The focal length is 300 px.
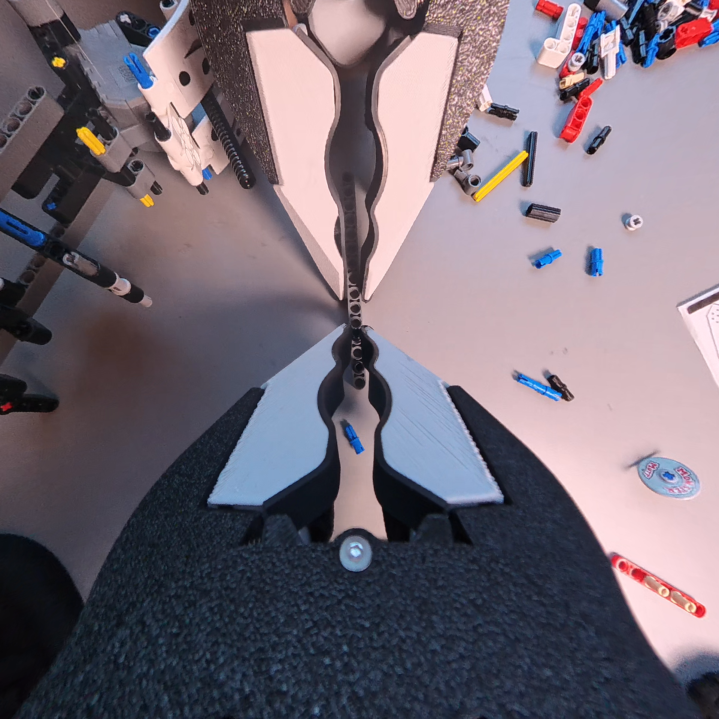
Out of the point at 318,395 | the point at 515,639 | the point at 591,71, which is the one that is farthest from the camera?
the point at 591,71

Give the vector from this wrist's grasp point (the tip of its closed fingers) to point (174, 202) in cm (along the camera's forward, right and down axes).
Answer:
(1.7, -10.4, -7.4)

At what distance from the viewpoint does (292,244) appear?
0.170 m

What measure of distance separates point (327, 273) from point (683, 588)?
26.1 cm

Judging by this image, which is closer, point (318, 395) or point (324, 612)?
point (324, 612)

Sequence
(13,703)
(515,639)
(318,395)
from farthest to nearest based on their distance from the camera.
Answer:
(13,703) → (318,395) → (515,639)

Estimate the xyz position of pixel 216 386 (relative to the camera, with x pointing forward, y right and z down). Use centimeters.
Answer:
(16.6, -7.9, 1.5)

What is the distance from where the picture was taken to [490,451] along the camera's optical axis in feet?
0.246

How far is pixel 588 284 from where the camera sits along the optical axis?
17.4 centimetres

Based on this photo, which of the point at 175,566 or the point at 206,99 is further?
the point at 206,99

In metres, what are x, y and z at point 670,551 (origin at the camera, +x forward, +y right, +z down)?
(0.169, 0.174, 0.108)

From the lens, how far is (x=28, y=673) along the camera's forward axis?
5.45 inches

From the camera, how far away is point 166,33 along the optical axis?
112mm

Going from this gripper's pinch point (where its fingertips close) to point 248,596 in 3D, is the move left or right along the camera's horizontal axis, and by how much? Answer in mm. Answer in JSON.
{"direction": "left", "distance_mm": 17}

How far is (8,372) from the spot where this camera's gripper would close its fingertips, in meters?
0.190

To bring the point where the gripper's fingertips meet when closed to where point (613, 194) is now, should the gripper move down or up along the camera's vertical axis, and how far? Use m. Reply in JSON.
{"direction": "up", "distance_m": 0.082}

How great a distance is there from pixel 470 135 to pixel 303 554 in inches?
8.21

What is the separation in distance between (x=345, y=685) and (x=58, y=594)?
0.201 m

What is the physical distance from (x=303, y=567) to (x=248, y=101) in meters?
0.132

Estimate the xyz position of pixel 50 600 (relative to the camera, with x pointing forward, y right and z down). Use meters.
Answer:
(0.148, -0.152, 0.118)

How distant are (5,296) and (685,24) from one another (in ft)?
1.235

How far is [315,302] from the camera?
0.169 metres

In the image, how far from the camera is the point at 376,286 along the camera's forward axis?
0.170 m

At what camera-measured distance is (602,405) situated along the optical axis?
0.563ft

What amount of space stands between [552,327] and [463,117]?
11.9cm

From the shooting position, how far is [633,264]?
0.175 metres

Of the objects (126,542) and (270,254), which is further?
(270,254)
